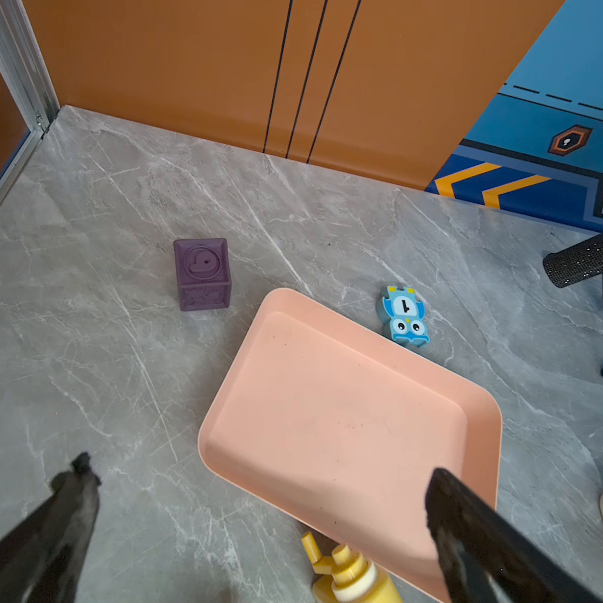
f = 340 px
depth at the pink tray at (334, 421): 35.2 cm
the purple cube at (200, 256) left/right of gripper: left
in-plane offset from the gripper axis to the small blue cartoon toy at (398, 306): right: 15.9 cm and down: 10.5 cm
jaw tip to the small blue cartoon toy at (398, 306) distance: 35.0 cm
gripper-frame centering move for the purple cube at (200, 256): left: 6.8 cm and down: 3.6 cm
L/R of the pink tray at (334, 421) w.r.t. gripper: right
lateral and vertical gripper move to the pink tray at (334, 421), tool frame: right: 7.1 cm and down: 18.0 cm
